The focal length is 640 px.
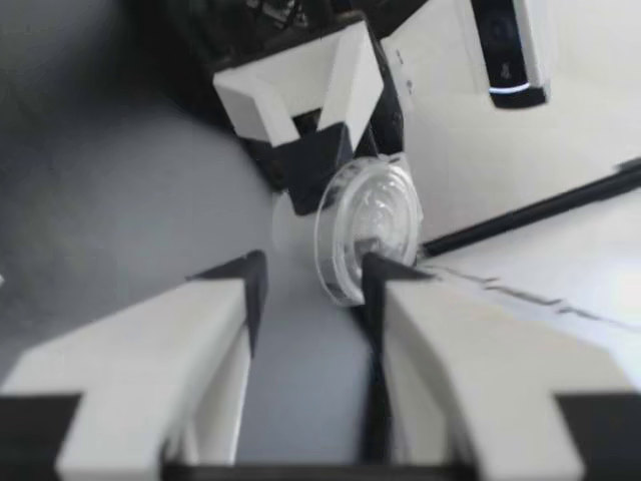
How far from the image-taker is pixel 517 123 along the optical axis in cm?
76.4

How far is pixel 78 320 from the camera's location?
343 mm

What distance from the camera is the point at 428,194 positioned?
820 millimetres
